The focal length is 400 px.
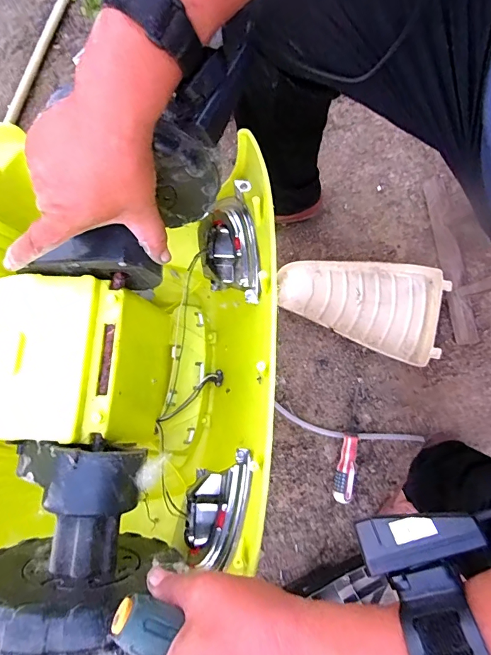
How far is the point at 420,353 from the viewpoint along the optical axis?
71.4 cm

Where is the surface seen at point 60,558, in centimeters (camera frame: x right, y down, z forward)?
(-14.3, 17.9, 30.9)

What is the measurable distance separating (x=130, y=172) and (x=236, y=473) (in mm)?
292

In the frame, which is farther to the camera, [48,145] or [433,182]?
[433,182]

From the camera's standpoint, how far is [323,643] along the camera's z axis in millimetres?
214

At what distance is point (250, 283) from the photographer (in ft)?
1.449

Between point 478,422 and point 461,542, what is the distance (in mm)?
546

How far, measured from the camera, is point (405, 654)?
0.648 feet

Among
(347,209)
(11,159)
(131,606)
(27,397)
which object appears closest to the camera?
(131,606)

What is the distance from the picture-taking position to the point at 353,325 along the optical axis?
0.726m

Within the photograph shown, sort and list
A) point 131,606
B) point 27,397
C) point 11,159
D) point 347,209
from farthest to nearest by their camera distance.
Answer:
point 347,209 → point 11,159 → point 27,397 → point 131,606

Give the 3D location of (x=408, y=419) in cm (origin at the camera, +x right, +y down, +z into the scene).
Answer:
(29.0, 16.2, 70.8)

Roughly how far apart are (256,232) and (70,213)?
0.196 metres

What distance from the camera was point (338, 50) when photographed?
379mm

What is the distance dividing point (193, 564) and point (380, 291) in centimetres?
54.2

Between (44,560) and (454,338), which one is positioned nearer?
(44,560)

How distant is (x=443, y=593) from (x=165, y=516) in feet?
1.108

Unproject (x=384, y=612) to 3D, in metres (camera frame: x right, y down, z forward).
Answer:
(0.076, 0.156, 0.219)

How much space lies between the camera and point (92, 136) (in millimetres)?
268

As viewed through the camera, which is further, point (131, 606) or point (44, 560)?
point (44, 560)

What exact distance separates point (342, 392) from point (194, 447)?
1.090ft

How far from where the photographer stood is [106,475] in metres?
0.313

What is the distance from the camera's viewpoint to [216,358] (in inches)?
20.46
